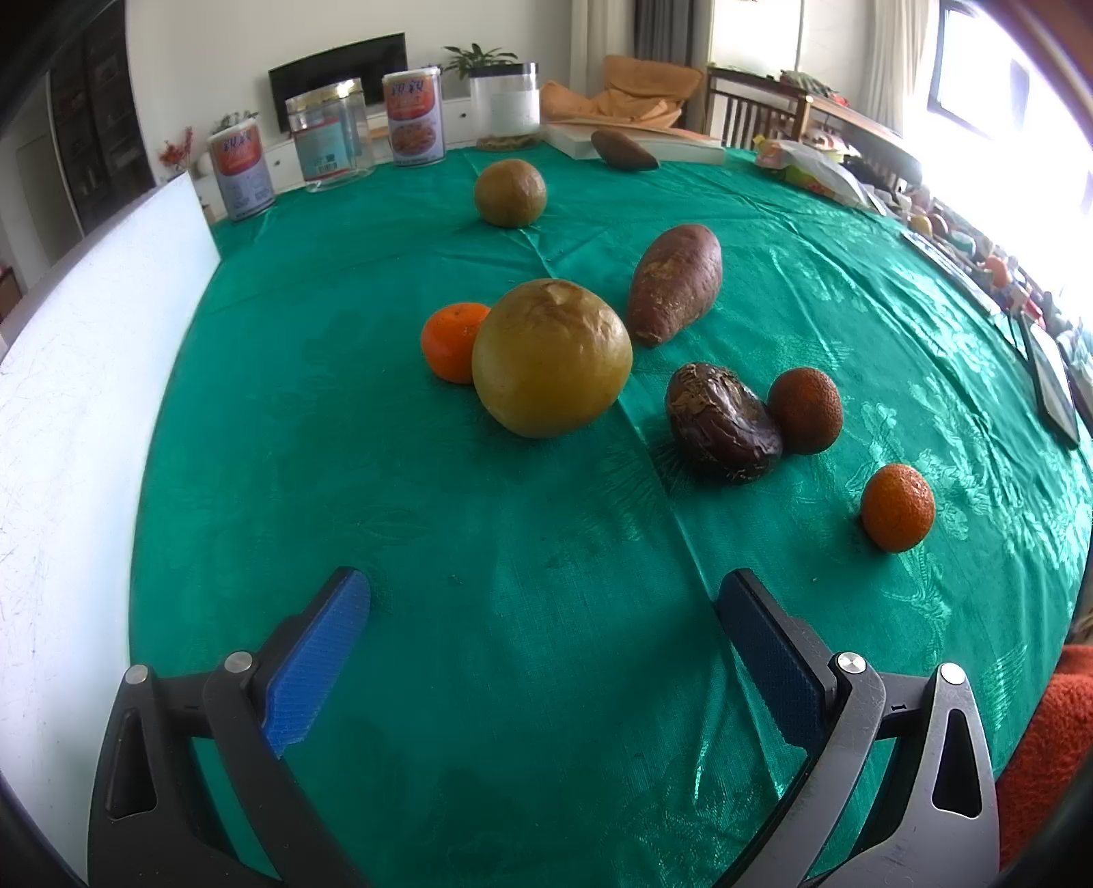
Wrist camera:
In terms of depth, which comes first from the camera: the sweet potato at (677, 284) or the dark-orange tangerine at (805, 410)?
dark-orange tangerine
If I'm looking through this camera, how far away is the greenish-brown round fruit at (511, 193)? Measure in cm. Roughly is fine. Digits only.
23
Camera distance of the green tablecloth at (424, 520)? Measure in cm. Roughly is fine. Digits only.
13
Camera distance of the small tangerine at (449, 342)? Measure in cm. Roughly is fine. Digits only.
15
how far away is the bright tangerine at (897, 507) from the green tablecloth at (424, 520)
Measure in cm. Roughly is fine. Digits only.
16
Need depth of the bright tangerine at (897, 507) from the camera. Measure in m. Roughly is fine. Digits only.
0.10
